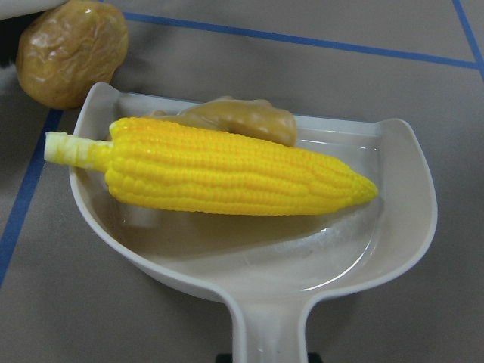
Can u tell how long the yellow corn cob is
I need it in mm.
209
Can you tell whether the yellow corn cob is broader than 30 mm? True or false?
True
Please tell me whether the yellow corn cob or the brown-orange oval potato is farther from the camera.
brown-orange oval potato
